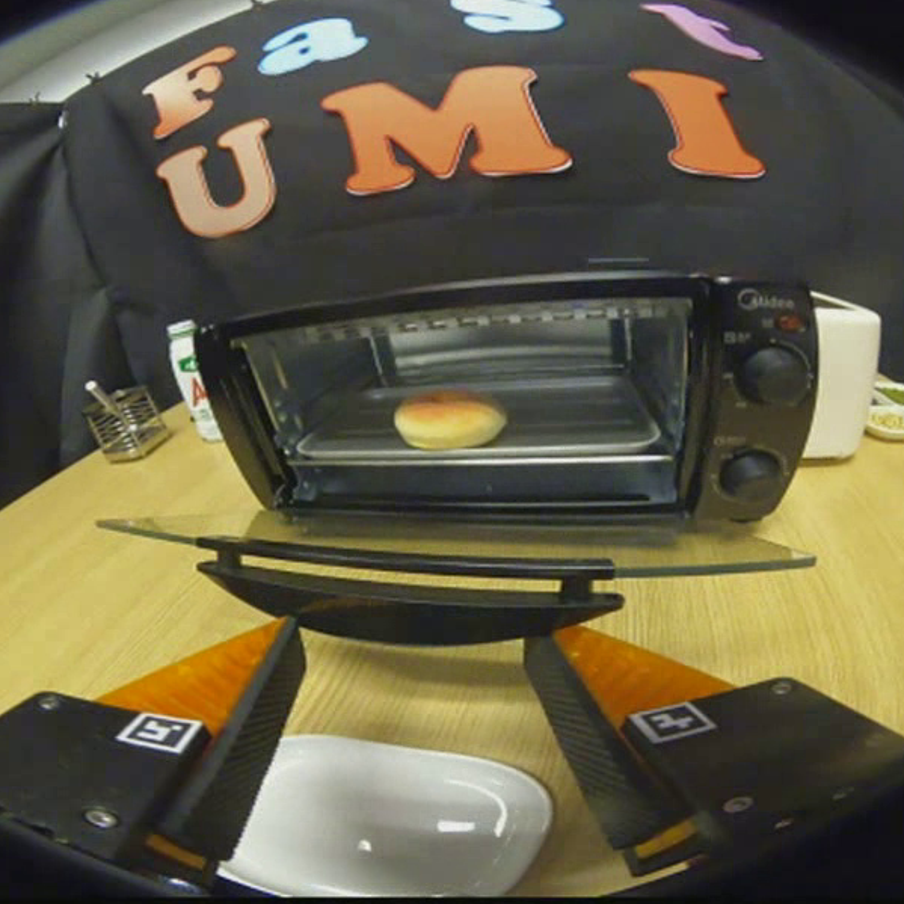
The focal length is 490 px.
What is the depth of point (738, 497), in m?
0.238
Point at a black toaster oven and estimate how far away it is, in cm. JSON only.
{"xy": [687, 423], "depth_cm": 23.9}
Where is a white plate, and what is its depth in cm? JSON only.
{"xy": [385, 818], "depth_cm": 15.2}
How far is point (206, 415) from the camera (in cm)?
58.4
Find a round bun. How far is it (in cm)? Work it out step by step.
Pixel: (445, 418)
Edge pixels: (394, 420), (506, 420)
Span in pixels = 506 - 394 = 112 px
True span ~ 7.3 cm
Distance from the camera = focal length * true span / span in pixels = 490 * 7.3 / 112 = 31.9 cm
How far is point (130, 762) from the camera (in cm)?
6.0
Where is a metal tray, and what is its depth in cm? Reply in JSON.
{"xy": [580, 415], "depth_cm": 32.9}
